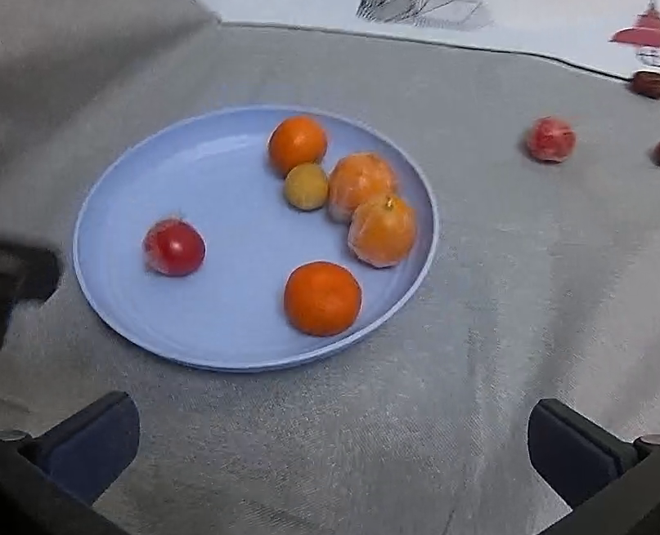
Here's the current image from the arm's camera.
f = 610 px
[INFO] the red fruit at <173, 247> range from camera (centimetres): 31
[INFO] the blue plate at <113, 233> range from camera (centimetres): 34
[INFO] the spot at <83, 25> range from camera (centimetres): 38
